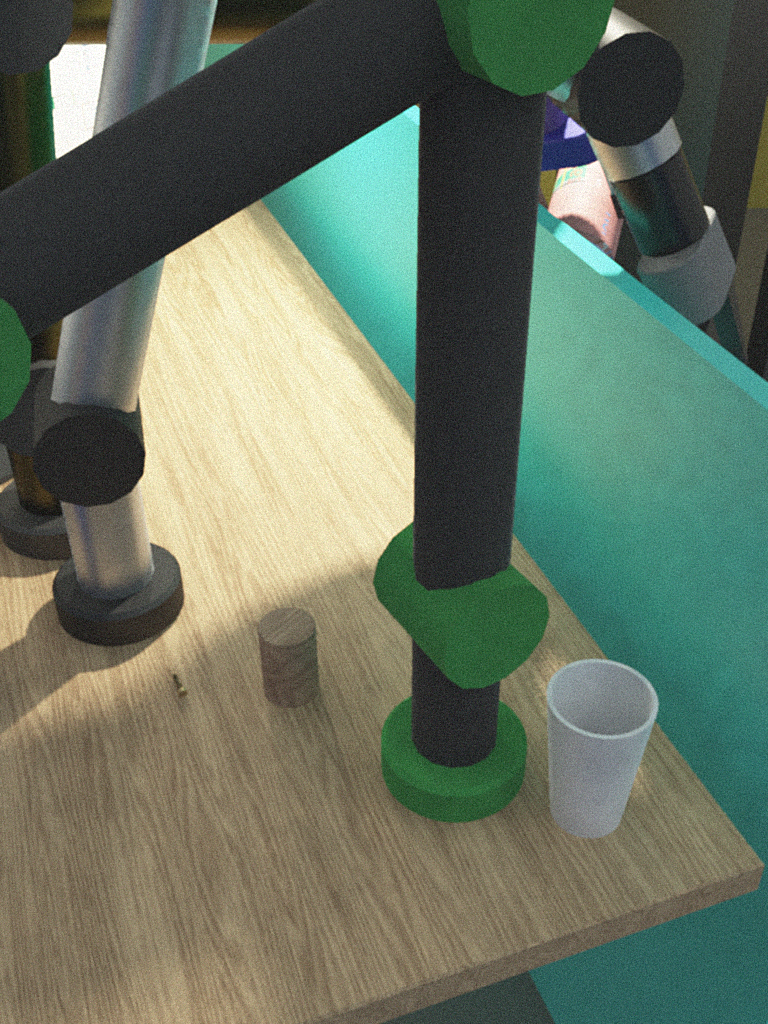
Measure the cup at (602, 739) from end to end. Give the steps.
Actual size ≈ 12.2 cm
Endpoints: (602, 659), (602, 836)
Size in pixels = 836 - 659 = 177 px
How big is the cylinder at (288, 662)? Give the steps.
Actual size ≈ 7.6 cm
Endpoints: (285, 608), (292, 707)
Size in pixels = √((292 - 285)² + (707 - 608)²) = 99 px
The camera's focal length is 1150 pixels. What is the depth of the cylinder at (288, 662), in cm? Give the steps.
Distance = focal length · actual size / size in pixels = 1150 · 7.6 / 99 = 88.3 cm
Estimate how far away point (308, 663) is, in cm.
85.7
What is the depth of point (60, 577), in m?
0.950
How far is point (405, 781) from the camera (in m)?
0.778
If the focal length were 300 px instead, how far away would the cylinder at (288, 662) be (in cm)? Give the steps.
Distance = focal length · actual size / size in pixels = 300 · 7.6 / 99 = 23.0 cm
